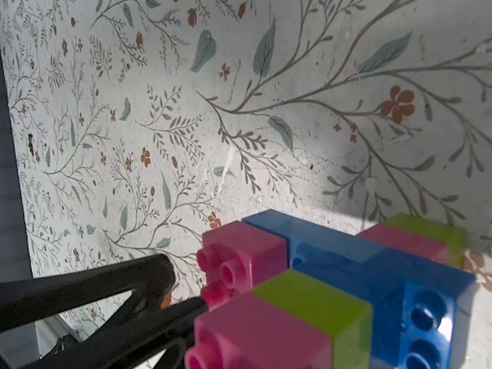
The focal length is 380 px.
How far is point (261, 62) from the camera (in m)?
0.229
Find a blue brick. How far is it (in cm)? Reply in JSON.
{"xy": [313, 240], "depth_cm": 14.7}
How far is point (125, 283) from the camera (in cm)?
14.0
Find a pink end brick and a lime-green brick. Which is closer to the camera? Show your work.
Pink end brick: pixel (260, 354), depth ~ 8.8 cm
Lime-green brick: pixel (445, 233), depth ~ 16.0 cm
Depths: 8.8 < 16.0
Closer to the camera: pink end brick
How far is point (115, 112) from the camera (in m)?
0.370
